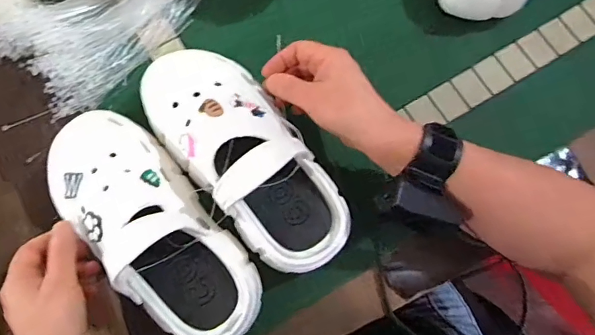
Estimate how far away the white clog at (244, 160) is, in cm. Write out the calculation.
Endpoints: (162, 55), (331, 259)
Real span ≈ 24.1 cm
Span in the image = sqrt((331 - 162)^2 + (259 - 55)^2) = 265 px
Focal length ≈ 460 px
Depth = focal length * real span / span in the image = 460 * 24.1 / 265 = 41.8 cm
